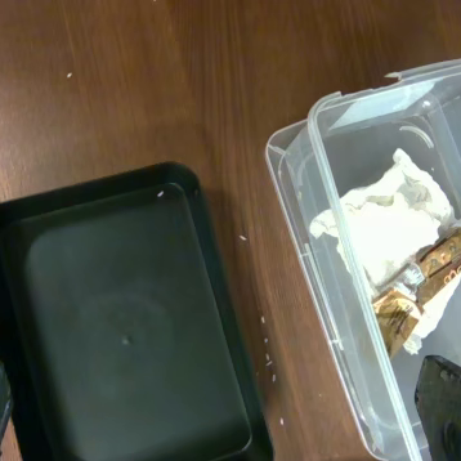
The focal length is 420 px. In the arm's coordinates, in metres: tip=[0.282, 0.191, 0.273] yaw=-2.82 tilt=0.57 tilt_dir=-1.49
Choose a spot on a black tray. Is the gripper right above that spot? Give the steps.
Black tray: at (94, 255)
Going straight down, the gripper lands at: (168, 300)
Offset right in the image ≈ -0.065 m
Offset up in the image ≈ 0.039 m
Image right, in the arm's axes = (cos(yaw), sin(yaw)) = (cos(-2.82), sin(-2.82)) = (-0.949, -0.316)
Image up, in the arm's axes = (-sin(yaw), cos(yaw)) = (0.316, -0.949)
Move = offset right × image right + offset up × image up = -0.065 × (-0.949, -0.316) + 0.039 × (0.316, -0.949) = (0.074, -0.016) m
Target = tip + move = (0.282, 0.191) + (0.074, -0.016) = (0.356, 0.175) m
Distance to move = √(0.074² + (-0.016)²) = 0.076 m
Lined up (within 0.02 m)? 0.076 ≥ 0.02, so no
